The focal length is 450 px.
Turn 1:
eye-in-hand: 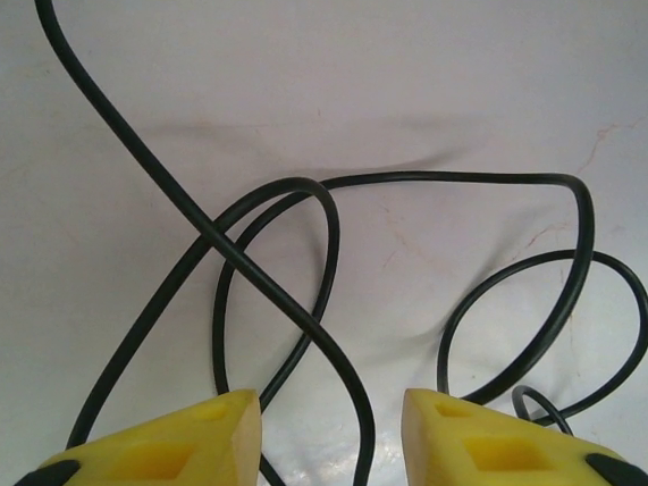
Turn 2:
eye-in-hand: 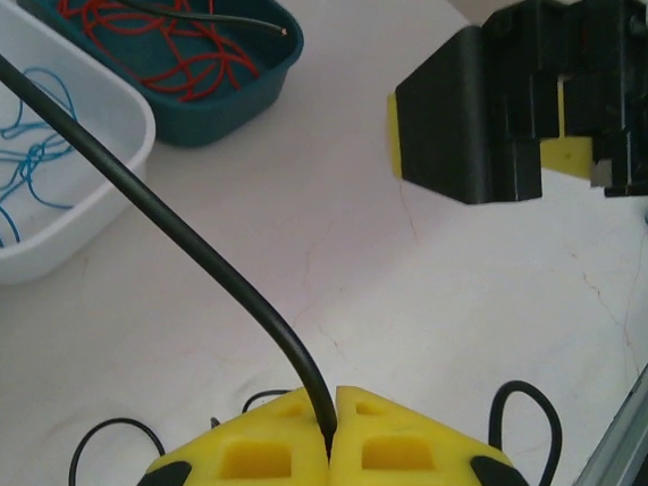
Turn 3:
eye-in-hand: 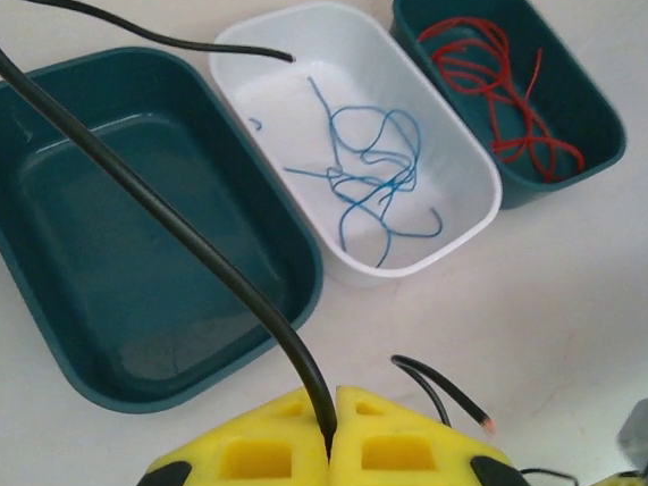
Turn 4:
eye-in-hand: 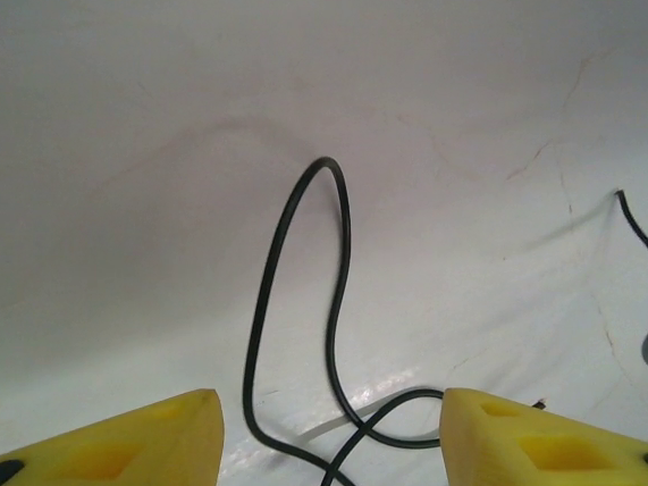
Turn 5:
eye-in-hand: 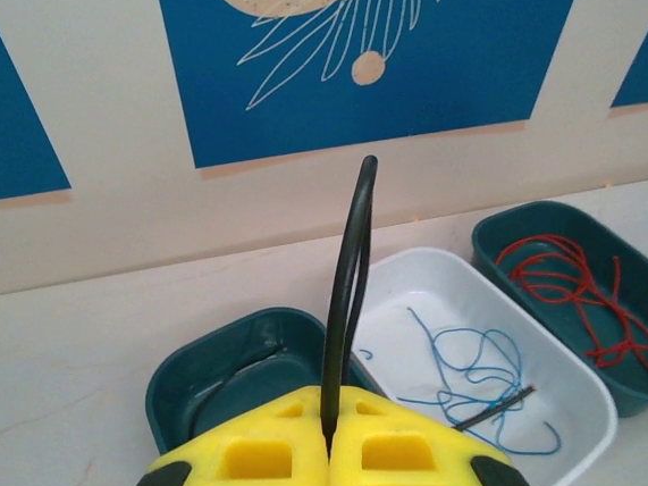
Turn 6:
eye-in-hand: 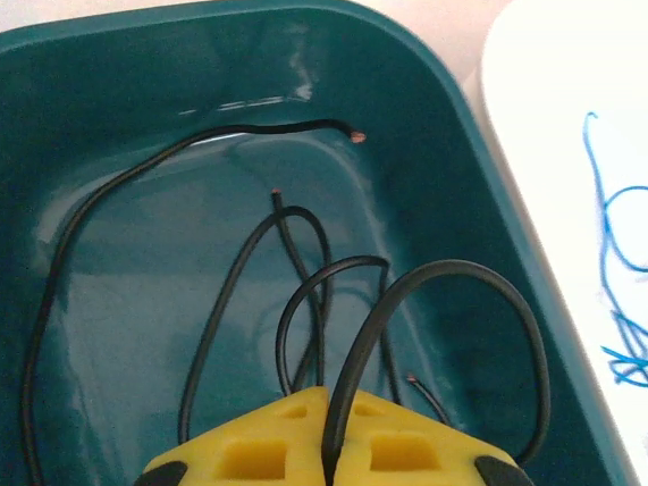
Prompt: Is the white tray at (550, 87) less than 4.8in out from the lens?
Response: No.

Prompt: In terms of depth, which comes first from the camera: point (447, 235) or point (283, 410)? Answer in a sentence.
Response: Point (283, 410) is closest.

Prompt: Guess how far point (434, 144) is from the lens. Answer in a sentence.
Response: It's 6.2in away.

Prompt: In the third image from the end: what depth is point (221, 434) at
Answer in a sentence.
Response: It's about 3.7in away.

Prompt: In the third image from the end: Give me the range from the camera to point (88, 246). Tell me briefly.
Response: 5.3in from the camera.

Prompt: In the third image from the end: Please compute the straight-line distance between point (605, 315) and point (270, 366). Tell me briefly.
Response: About 7.2in apart.

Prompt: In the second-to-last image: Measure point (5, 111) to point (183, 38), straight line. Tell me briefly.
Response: Close to 6.5in.

